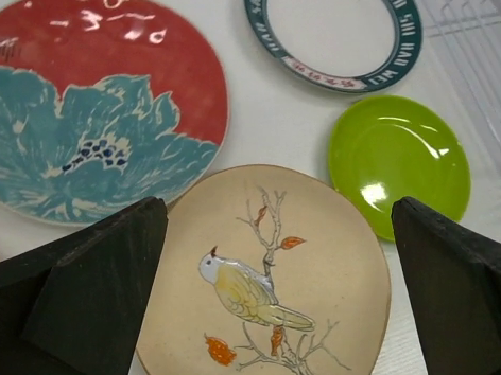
left or right from the jaws to the bird plate near (266, 314):
Left
left or right from the jaws to the green plate near (394, 152):
Right
the green plate near (394, 152) forward separation from the jaw tips along the approach axis:
18.3 centimetres
forward reach from the jaw tips to the bird plate near (266, 314):
2.9 centimetres
